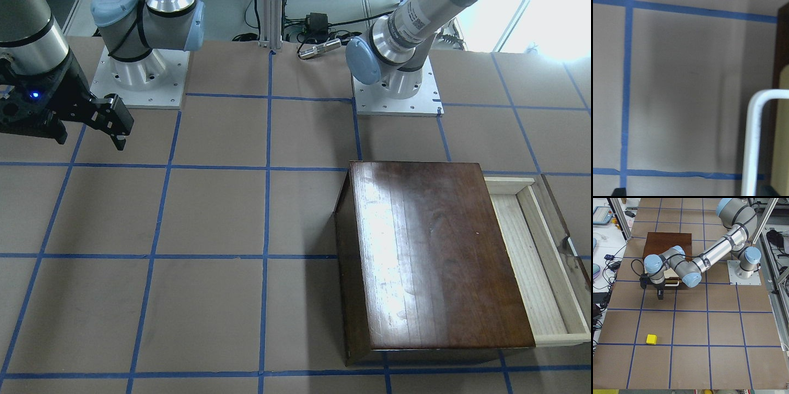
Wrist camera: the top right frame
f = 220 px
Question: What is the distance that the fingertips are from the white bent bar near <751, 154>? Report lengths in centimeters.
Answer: roughly 6.3 centimeters

